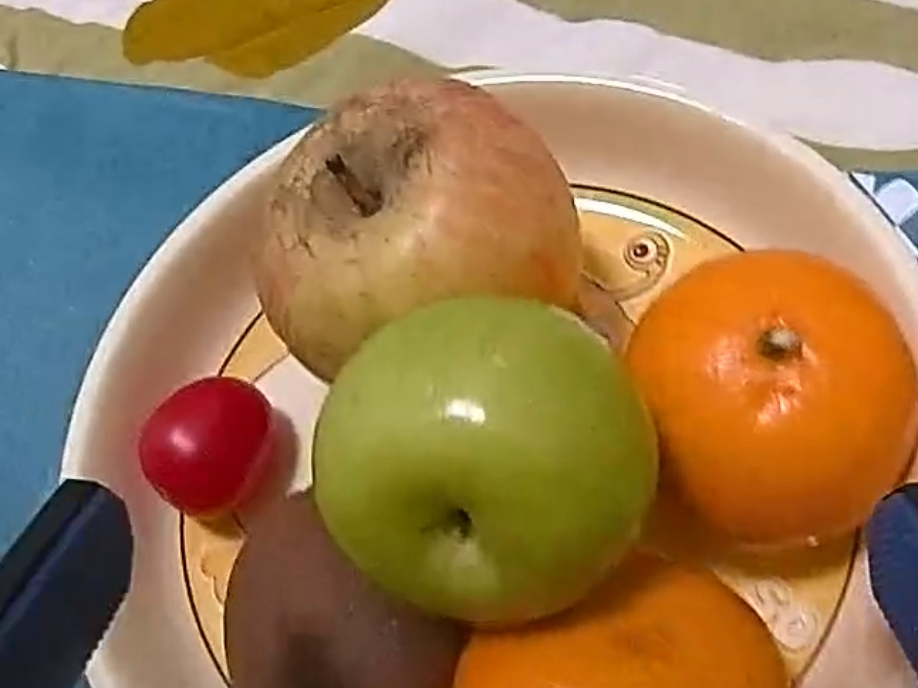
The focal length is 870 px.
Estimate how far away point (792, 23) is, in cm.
52.5
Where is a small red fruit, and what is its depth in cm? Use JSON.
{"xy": [208, 444], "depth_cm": 18.6}
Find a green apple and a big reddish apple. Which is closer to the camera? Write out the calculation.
Green apple: pixel (489, 462), depth ≈ 11.8 cm
Big reddish apple: pixel (418, 221), depth ≈ 16.3 cm
Compare the depths: 11.8 < 16.3
Closer to the camera: green apple
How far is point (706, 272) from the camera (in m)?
0.167
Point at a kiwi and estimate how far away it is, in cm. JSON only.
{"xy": [340, 647], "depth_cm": 14.3}
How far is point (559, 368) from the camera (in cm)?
12.3
